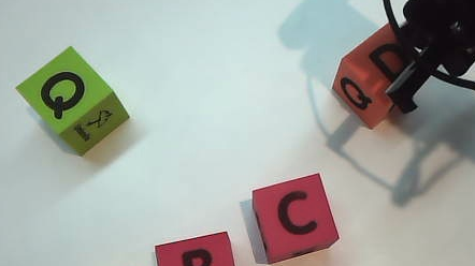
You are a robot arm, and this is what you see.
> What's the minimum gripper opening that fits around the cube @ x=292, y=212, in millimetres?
Approximately 51 millimetres.
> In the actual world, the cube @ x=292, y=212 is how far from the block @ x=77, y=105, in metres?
Just about 0.176 metres.
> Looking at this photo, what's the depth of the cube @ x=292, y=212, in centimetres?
Maybe 34.5 centimetres.
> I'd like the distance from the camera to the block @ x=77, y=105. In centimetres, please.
Depth: 35.9 centimetres.
